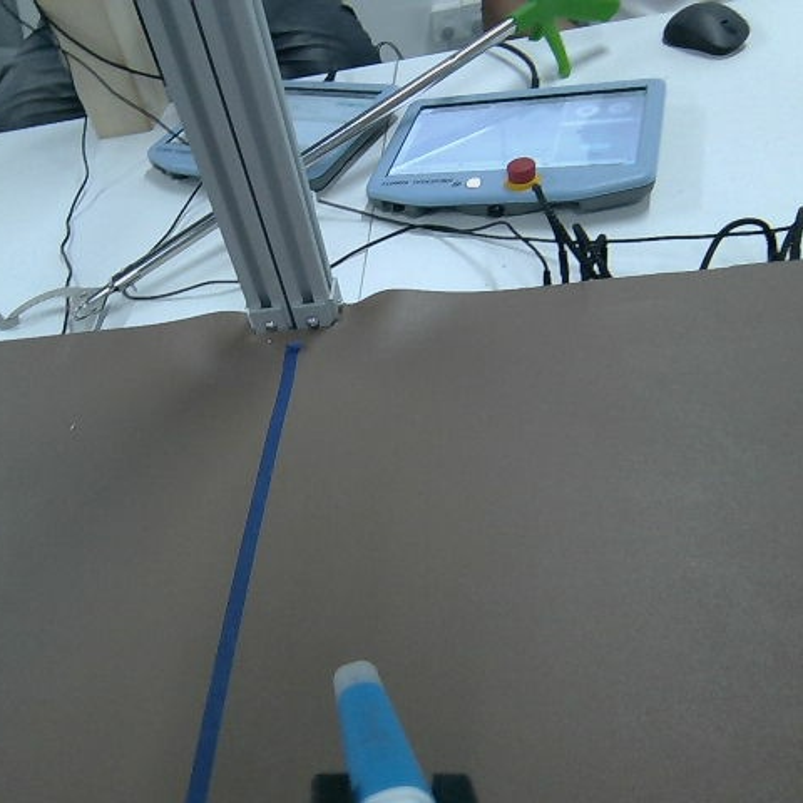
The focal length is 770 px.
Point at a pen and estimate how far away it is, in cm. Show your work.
Position in the image: (375, 736)
Endpoints: (343, 753), (402, 727)
Size in the image = sqrt((402 - 343)^2 + (753 - 727)^2) = 64 px
True size: about 1.5 cm
Distance = focal length * true size / size in the image = 770 * 1.5 / 64 = 18.0 cm
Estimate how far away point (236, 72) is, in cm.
45.0
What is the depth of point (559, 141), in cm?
83.1
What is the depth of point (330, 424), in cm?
51.3
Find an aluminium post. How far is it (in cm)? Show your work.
Position in the image: (266, 199)
Endpoints: (201, 173), (297, 144)
Size in the image = sqrt((297 - 201)^2 + (173 - 144)^2) = 100 px
True size: about 6.5 cm
Distance = focal length * true size / size in the image = 770 * 6.5 / 100 = 50.0 cm
